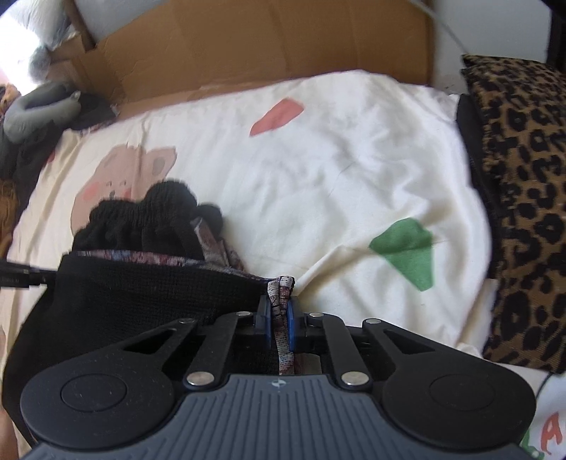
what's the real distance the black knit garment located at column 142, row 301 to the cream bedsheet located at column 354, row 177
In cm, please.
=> My estimate is 18.5 centimetres.
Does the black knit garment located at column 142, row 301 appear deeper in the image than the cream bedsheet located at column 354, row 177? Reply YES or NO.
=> NO
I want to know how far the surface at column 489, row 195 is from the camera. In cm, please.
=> It's 15.4 centimetres away.
